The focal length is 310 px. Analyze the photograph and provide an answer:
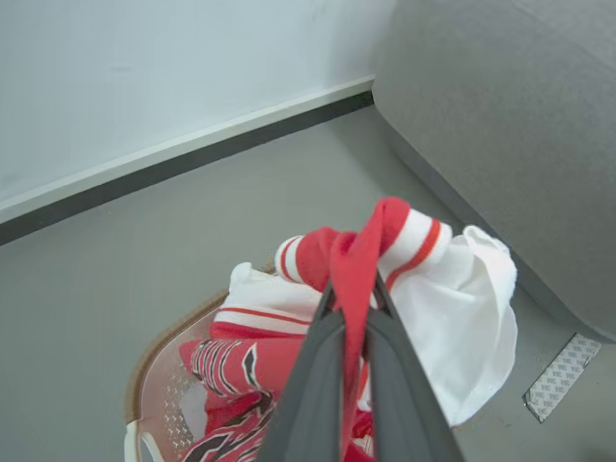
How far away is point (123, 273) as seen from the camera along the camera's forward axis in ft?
1.64

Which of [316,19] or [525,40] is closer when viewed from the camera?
[525,40]

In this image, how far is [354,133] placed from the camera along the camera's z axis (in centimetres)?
67.2

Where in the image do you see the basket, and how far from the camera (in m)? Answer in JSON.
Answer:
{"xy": [142, 376], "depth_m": 0.285}

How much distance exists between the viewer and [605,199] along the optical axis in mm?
276

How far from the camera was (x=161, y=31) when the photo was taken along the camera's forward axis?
428mm

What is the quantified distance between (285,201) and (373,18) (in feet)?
1.21

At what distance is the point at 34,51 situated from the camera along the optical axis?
380 mm

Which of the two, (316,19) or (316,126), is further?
(316,126)

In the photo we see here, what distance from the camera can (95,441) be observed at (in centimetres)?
38.3

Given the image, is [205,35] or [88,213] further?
[88,213]

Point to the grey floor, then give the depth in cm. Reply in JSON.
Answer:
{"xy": [65, 321], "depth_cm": 46.2}

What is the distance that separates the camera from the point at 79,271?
0.50m

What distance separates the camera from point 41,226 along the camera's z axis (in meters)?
0.54

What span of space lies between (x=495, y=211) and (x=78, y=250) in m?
0.63

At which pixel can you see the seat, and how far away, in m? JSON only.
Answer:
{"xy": [578, 161], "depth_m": 0.288}

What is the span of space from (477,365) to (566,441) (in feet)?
1.47

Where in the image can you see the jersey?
[415, 240]

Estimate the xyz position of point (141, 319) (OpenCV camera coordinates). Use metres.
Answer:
(-0.234, 0.125, 0.464)

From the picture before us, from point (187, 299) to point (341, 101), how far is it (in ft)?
1.60

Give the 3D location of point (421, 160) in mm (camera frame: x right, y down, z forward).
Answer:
(187, -117, 503)
